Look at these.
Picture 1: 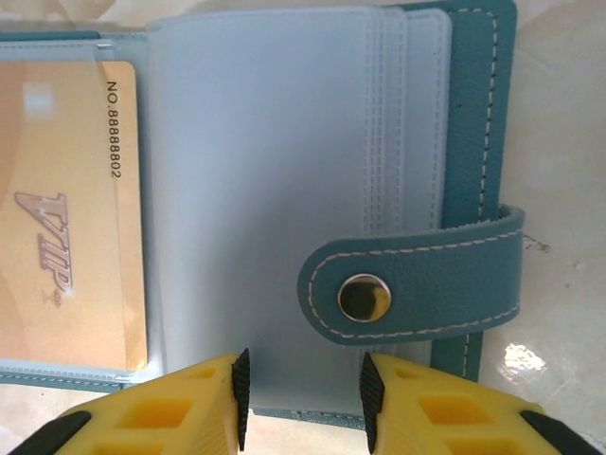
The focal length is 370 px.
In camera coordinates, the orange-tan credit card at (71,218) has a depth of 0.102 m.
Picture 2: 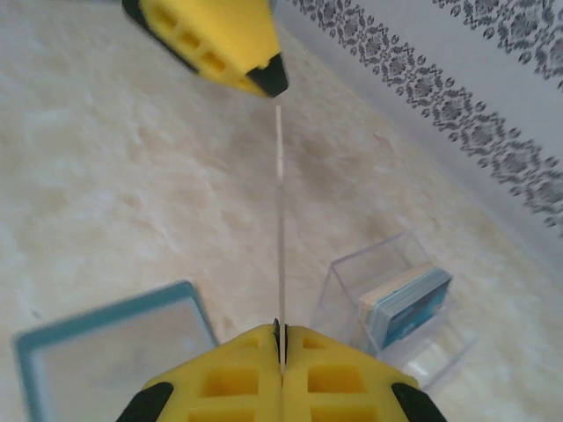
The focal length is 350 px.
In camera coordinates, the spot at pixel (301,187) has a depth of 0.386 m.
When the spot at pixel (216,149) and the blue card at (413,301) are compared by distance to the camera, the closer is the blue card at (413,301).
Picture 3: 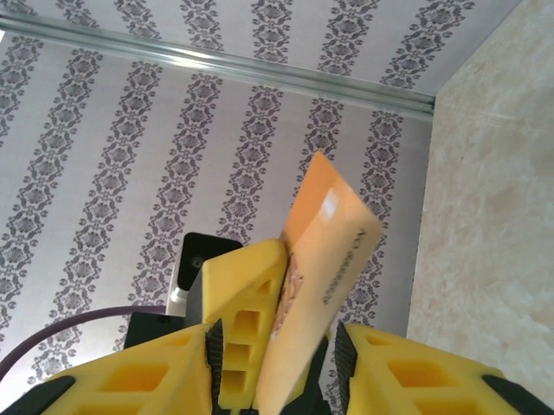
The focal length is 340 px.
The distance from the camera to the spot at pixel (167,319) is 0.175 m.
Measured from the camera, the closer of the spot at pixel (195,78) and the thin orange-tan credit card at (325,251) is the thin orange-tan credit card at (325,251).
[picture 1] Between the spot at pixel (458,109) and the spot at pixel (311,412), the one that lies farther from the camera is the spot at pixel (311,412).
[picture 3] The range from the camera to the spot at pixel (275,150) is 0.718 m.
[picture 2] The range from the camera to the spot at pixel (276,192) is 0.365 m.
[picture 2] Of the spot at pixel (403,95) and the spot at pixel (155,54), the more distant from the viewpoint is the spot at pixel (403,95).
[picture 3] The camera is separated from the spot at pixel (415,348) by 0.073 m.
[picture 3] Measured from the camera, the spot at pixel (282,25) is 0.615 m away.
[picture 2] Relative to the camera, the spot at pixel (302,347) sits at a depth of 0.078 m.
